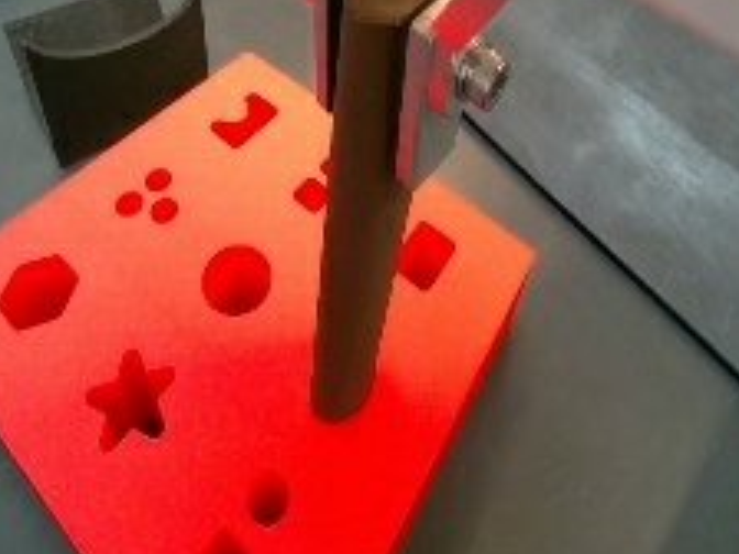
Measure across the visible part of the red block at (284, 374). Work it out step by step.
Actual size ≈ 22.7 cm
Opposite edges: (121, 146), (401, 538)
Size in the image = √((401 − 121)² + (538 − 146)²) = 482 px
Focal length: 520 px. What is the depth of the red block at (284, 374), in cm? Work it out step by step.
Depth = focal length × actual size / size in the image = 520 × 22.7 / 482 = 24.5 cm
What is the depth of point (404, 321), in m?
0.26
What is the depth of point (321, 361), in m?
0.21
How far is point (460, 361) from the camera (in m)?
0.25
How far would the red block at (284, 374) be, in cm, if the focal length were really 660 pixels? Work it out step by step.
Depth = focal length × actual size / size in the image = 660 × 22.7 / 482 = 31.1 cm
